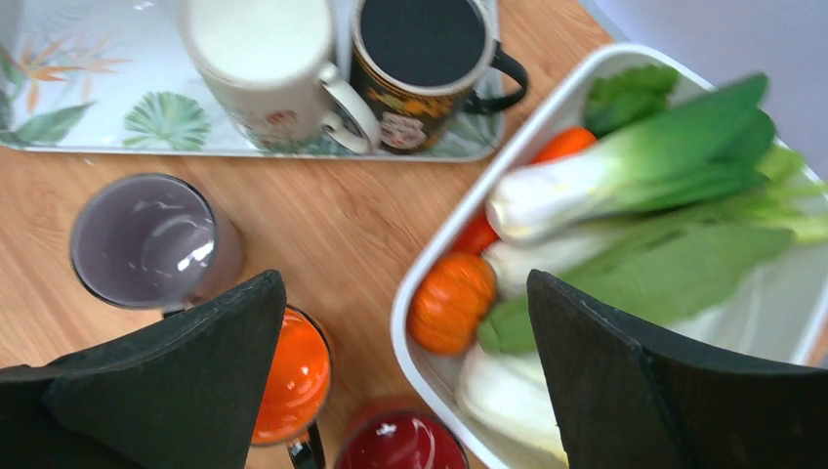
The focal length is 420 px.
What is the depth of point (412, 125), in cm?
32.7
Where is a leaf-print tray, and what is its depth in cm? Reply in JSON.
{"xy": [104, 93], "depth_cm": 36.5}
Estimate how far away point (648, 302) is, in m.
0.295
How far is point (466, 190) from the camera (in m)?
0.397
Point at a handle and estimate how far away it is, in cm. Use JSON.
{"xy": [369, 139], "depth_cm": 31.7}
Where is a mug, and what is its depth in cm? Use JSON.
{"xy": [427, 48], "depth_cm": 28.9}
